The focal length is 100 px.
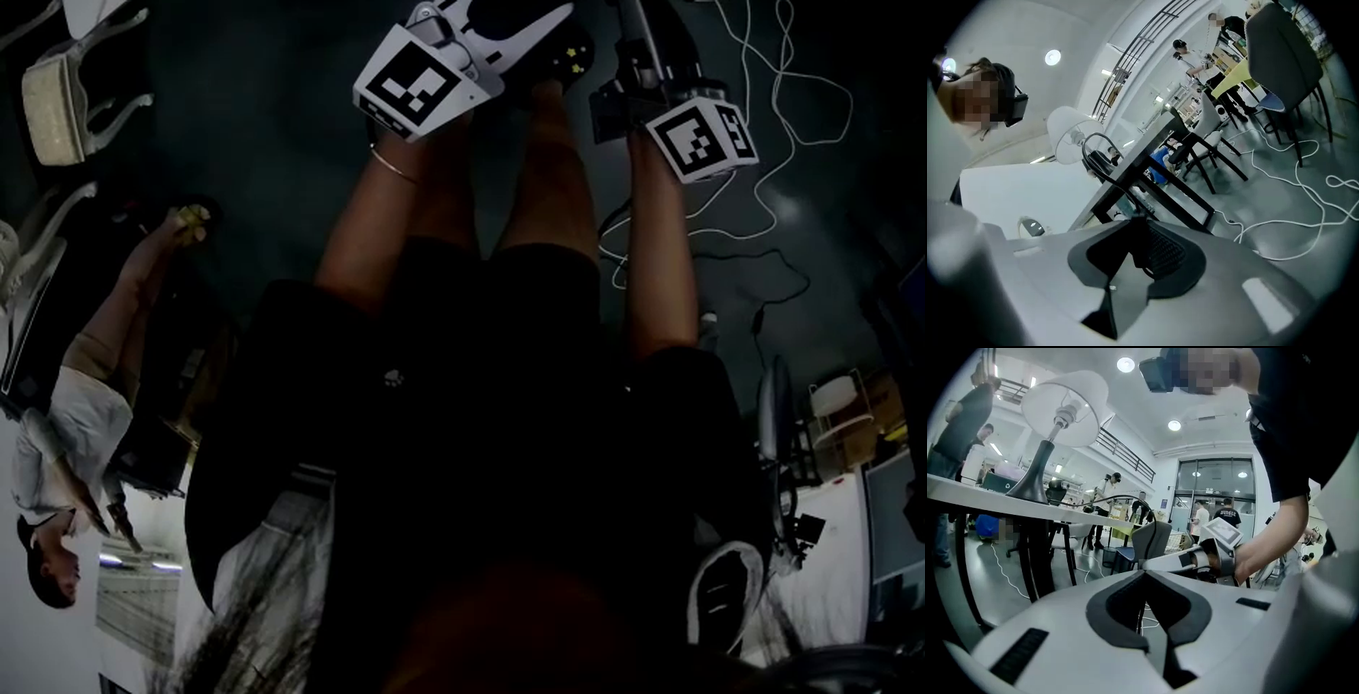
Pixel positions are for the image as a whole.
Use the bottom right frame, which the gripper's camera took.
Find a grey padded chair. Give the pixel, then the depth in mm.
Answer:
(1156, 540), 924 mm

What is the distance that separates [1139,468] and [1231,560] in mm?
4974

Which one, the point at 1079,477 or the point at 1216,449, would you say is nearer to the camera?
the point at 1079,477

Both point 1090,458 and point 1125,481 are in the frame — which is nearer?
point 1090,458

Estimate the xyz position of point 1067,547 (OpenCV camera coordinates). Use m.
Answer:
(-0.592, 0.209, 0.704)

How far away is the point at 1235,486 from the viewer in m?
3.235

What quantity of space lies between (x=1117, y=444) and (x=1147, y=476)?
2.070 m

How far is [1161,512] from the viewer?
448.1 cm

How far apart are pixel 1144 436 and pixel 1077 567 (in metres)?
5.608

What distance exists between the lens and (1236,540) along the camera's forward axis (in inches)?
5.38

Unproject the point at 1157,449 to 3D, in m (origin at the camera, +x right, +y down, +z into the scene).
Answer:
(0.787, -3.895, 4.886)

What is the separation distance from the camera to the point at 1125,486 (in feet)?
15.509

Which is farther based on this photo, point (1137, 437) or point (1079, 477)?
point (1137, 437)

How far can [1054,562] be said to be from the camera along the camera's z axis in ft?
3.468

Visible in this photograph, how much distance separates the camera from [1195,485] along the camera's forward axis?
4213mm

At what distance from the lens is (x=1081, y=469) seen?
336.0cm

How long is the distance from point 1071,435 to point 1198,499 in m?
4.328

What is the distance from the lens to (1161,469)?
16.368ft
